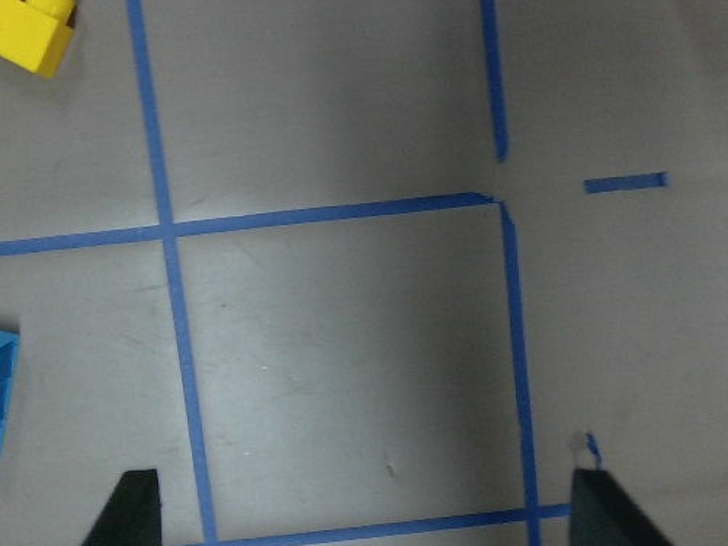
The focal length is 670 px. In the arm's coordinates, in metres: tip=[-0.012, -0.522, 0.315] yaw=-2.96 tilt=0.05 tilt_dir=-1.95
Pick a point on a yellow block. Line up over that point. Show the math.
Yellow block: at (28, 32)
Going straight down, the gripper lands at: (326, 288)
Gap right in the image: about -0.187 m
Gap up in the image: about 0.175 m
Image right, in the arm's axes = (cos(yaw), sin(yaw)) = (cos(-2.96), sin(-2.96)) = (-0.984, -0.181)
Image up, in the arm's axes = (-sin(yaw), cos(yaw)) = (0.181, -0.984)
Move = gap right * image right + gap up * image up = -0.187 * (-0.984, -0.181) + 0.175 * (0.181, -0.984) = (0.216, -0.138) m
Target = tip + move = (-0.012, -0.522) + (0.216, -0.138) = (0.204, -0.660) m
Length of the move = sqrt(0.216^2 + (-0.138)^2) = 0.256 m
Lined up to begin with (within 0.02 m)? 0.256 >= 0.02, so no
